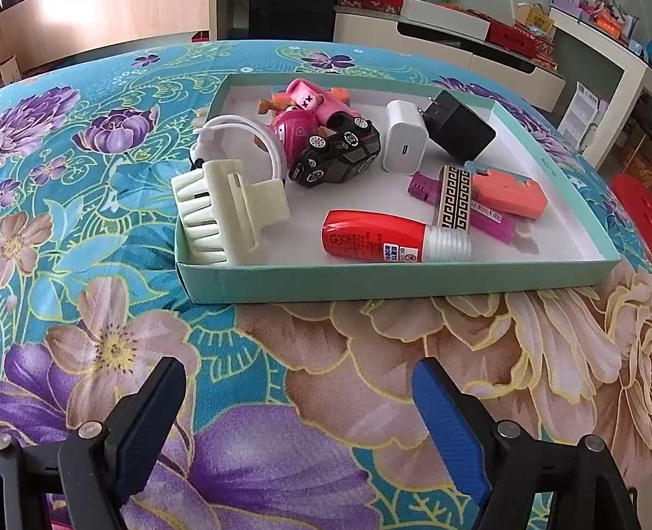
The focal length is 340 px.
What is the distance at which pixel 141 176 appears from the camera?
211mm

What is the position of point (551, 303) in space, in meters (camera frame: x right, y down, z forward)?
(0.149, 0.024, 0.183)

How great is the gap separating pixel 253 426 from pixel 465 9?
1993mm

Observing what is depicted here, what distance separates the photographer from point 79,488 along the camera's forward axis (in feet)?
0.14

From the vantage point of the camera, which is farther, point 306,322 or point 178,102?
point 178,102

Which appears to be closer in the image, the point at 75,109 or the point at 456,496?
the point at 456,496

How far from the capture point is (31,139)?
0.771 ft

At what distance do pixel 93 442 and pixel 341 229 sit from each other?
139 mm

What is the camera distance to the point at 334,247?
17.3cm

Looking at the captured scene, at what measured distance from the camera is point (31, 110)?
0.28 m

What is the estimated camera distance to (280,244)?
18.4cm

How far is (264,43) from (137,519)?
0.52 meters

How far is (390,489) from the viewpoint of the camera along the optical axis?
11.4 centimetres

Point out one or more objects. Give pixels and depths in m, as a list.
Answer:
- black toy car (336, 151): 0.198 m
- white charger (401, 137): 0.214 m
- pink box (507, 191): 0.213 m
- black adapter (459, 124): 0.224 m
- shallow teal tray (397, 281): 0.157 m
- red bottle (374, 236): 0.162 m

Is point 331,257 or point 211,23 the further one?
point 211,23

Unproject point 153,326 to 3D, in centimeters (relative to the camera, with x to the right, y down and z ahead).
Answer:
(-8.2, 3.0, 14.3)

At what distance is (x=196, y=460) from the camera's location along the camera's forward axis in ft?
0.36

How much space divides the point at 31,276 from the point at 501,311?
0.930 ft
